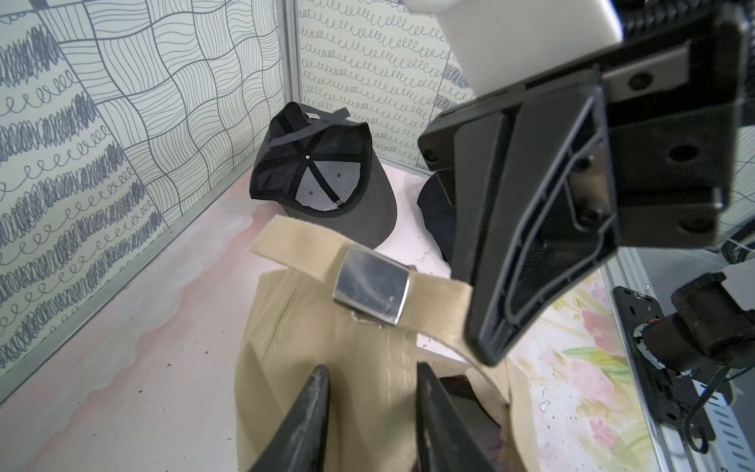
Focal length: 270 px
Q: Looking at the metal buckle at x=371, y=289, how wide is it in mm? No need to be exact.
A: about 22 mm
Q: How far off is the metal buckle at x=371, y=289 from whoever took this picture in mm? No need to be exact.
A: about 81 mm
